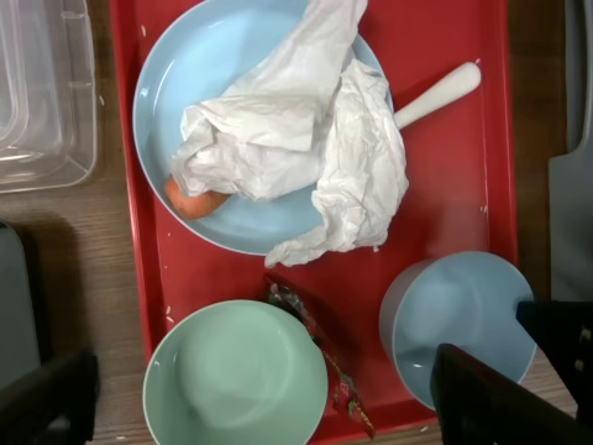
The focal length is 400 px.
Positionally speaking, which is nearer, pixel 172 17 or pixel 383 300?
pixel 172 17

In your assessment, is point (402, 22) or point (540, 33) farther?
point (540, 33)

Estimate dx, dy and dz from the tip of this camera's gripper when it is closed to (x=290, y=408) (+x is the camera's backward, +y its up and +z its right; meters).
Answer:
(-0.194, -0.100, 0.003)

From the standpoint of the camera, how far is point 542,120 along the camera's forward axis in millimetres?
361

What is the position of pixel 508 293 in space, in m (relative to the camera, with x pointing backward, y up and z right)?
(-0.322, -0.055, 0.164)

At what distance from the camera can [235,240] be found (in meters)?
0.287

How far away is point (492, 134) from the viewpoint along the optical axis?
1.114 feet

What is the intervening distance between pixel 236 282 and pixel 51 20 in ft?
0.721

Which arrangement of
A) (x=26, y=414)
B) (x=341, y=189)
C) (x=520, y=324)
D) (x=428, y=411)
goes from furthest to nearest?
(x=428, y=411), (x=520, y=324), (x=341, y=189), (x=26, y=414)

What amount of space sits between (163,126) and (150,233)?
2.97 inches

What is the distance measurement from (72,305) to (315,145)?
20.3 centimetres

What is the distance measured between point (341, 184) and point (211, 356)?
6.16 inches

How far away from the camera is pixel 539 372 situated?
0.370 meters

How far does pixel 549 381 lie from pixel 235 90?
369 mm

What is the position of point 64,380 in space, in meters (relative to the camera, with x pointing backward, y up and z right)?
(-0.077, -0.032, -0.047)

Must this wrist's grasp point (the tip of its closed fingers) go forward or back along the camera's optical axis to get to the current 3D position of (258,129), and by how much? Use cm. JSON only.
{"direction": "forward", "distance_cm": 14.9}

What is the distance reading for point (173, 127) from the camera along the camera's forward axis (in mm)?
278

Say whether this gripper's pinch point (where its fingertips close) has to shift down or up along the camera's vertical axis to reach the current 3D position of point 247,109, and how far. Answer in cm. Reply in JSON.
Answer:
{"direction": "up", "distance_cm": 10.3}

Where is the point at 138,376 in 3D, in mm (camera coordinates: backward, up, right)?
(-285, -113, -116)

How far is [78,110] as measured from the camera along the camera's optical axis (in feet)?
0.863

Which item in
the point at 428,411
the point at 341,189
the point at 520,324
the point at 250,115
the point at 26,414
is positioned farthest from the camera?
the point at 428,411

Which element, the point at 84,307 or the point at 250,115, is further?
the point at 84,307

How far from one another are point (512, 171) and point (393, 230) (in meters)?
0.108

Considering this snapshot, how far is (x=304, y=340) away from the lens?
0.899 ft

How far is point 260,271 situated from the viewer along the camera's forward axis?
11.86 inches

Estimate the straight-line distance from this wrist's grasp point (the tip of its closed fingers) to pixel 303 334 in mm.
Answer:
180

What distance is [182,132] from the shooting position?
10.24 inches
